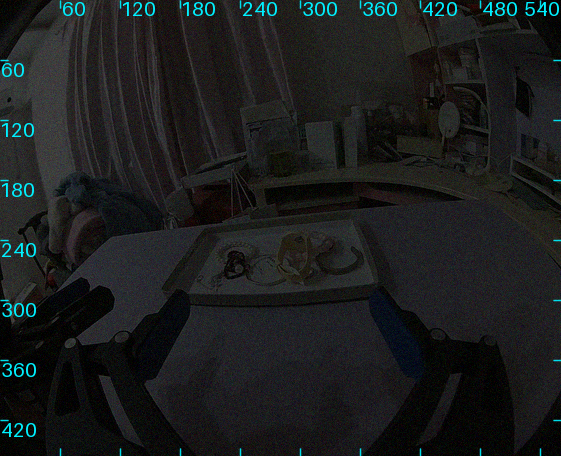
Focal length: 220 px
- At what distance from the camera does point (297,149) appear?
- 80.4 centimeters
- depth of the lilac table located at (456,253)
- 26.3 centimeters
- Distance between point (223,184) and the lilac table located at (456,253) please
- 91.6 centimeters
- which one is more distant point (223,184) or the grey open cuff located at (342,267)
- Point (223,184)
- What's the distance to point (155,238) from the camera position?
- 50.8 centimeters
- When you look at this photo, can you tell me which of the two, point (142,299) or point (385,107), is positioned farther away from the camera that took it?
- Point (385,107)
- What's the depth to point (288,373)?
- 17.7 centimeters
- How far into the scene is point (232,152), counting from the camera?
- 104.2 centimeters
